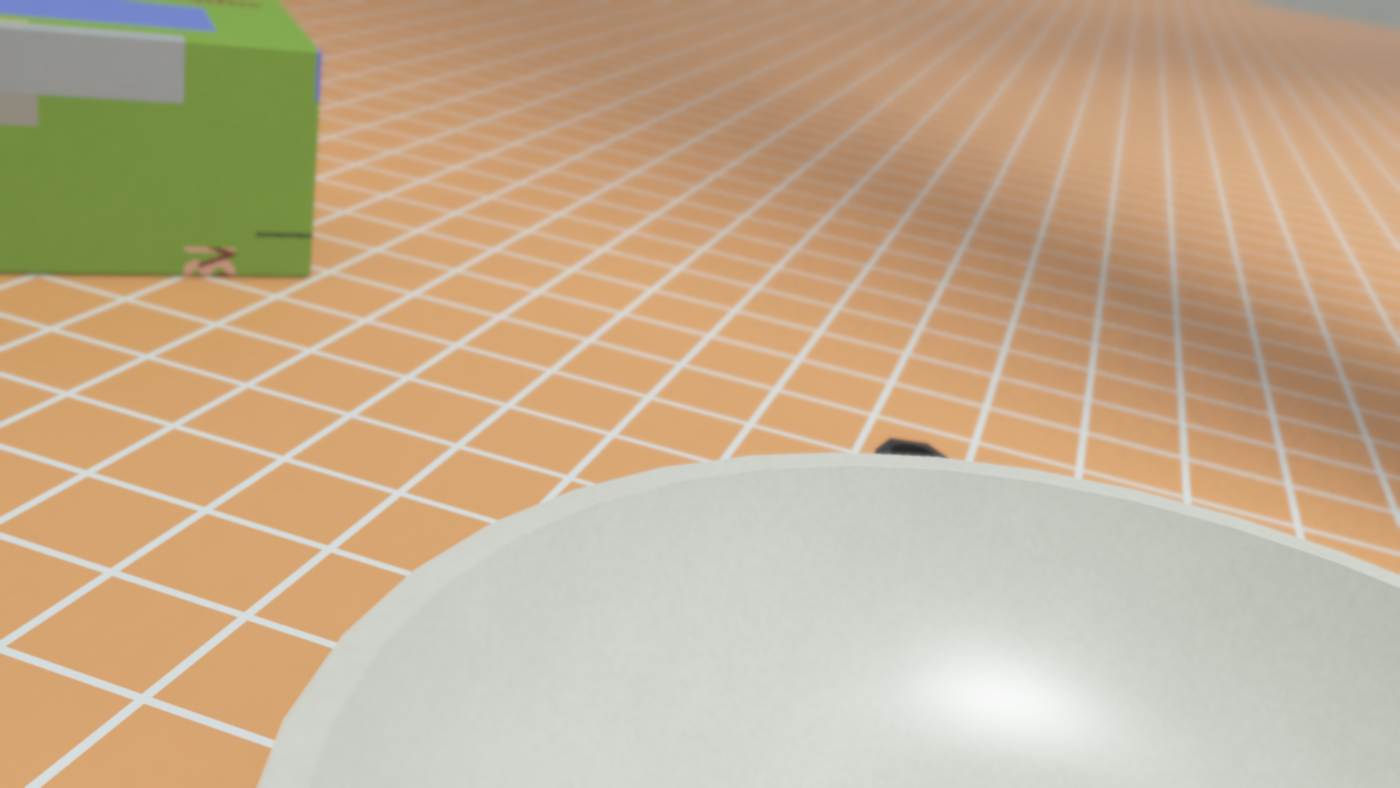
[INFO] the spot at <171, 71> observed depth: 217 millimetres
[INFO] the spot at <302, 52> camera distance: 224 millimetres
[INFO] the spot at <592, 775> depth estimate: 114 millimetres
[INFO] the spot at <1394, 367> depth value: 294 millimetres
[INFO] the spot at <920, 447> depth from viewpoint: 202 millimetres
[INFO] nearer the camera, the spot at <953, 548> or the spot at <19, 38>: the spot at <953, 548>
[INFO] distance the spot at <592, 775> to the spot at <302, 52>: 150 millimetres
